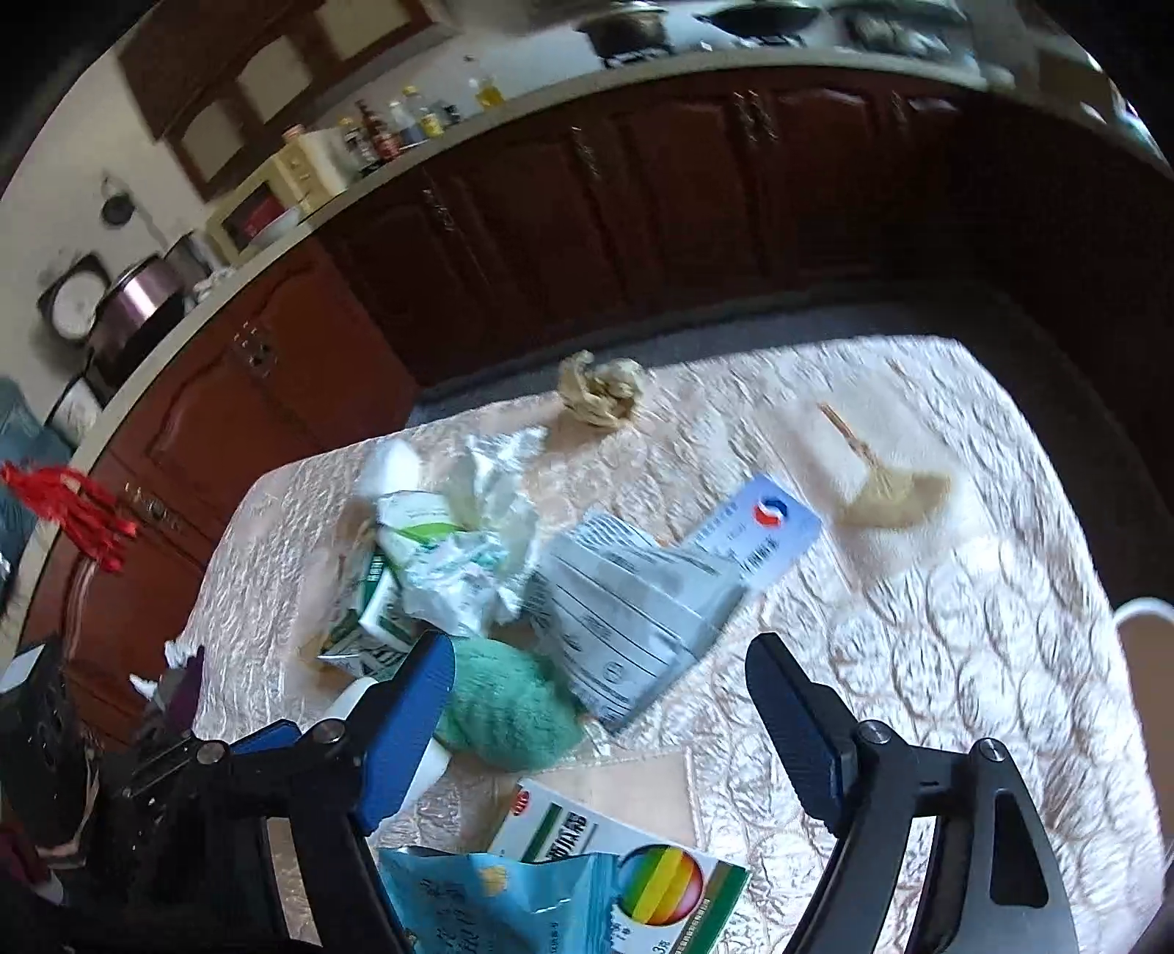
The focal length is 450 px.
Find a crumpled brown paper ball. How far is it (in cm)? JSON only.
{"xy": [602, 392], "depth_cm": 29.4}
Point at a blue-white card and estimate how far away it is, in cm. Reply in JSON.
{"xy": [763, 529], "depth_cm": 22.6}
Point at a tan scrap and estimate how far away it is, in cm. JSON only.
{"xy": [888, 492], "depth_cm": 21.2}
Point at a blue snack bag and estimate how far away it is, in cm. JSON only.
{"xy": [499, 902], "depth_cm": 10.4}
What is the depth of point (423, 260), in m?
1.048
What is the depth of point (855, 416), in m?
0.251
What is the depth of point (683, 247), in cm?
103.2
